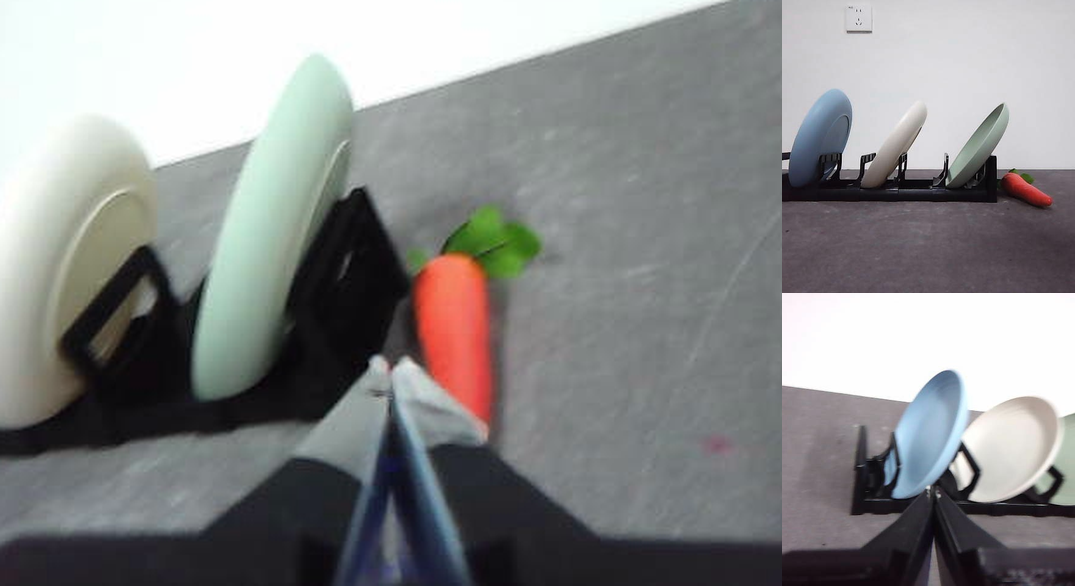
In this image, the depth of the carrot at (x=455, y=325) is roughly 40.0 cm.
With respect to the fingers, the carrot at (x=455, y=325) is located on the right.
